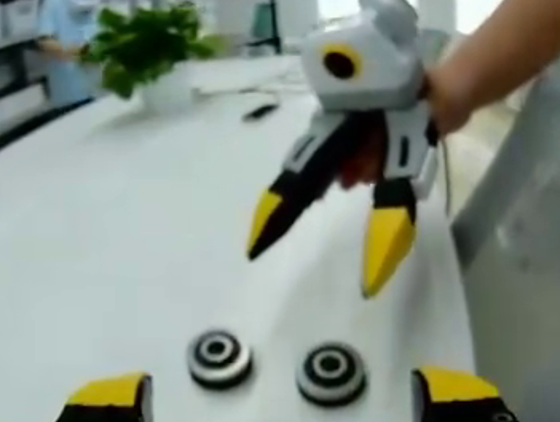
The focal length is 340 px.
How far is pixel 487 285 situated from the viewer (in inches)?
10.76

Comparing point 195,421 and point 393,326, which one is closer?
point 195,421

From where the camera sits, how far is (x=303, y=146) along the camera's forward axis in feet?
0.831

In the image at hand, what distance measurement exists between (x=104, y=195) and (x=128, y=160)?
0.132m

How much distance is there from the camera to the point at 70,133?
2.670 ft

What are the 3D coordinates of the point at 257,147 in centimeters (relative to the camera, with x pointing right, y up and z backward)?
(-3.6, 10.2, -54.2)

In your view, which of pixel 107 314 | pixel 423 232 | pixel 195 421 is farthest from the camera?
pixel 423 232

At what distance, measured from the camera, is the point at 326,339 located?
223mm

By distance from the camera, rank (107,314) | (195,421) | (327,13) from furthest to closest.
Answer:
1. (327,13)
2. (107,314)
3. (195,421)

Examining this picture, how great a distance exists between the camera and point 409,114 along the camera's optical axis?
0.694 feet

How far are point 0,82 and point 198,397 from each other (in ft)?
9.795

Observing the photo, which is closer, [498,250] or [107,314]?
[107,314]

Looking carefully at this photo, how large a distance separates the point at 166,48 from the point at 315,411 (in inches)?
30.88

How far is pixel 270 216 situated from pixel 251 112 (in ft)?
1.696

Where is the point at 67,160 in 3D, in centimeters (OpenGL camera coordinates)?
(-44.3, 10.7, -60.4)

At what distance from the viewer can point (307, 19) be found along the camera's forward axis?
425.1 centimetres

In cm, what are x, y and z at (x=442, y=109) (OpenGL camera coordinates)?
(13.3, 8.3, -24.5)

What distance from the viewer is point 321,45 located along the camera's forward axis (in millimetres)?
200

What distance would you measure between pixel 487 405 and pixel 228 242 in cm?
28.1

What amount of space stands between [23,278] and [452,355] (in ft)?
1.352

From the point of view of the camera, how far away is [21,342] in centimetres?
21.5

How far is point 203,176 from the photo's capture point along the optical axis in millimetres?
463

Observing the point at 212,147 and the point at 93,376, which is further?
the point at 212,147
